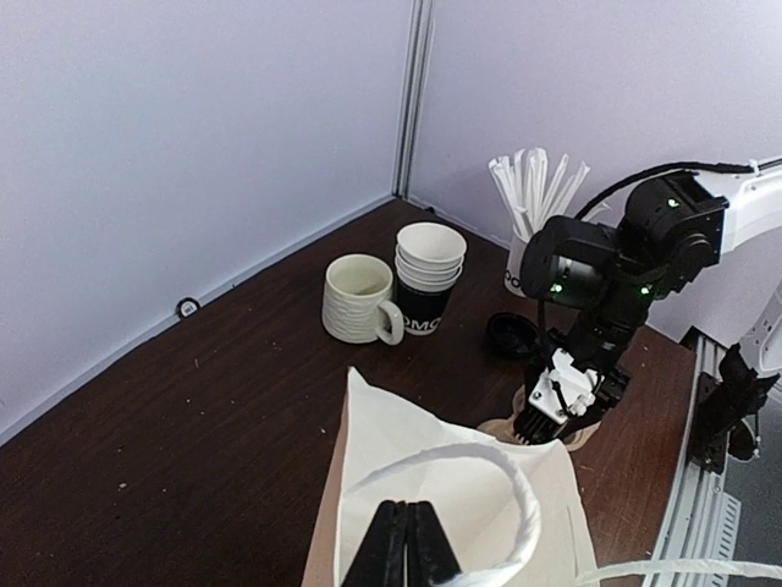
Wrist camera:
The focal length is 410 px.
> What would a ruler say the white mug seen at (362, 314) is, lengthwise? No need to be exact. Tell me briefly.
It's 12 cm long.
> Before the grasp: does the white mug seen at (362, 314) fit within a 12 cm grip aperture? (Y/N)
Y
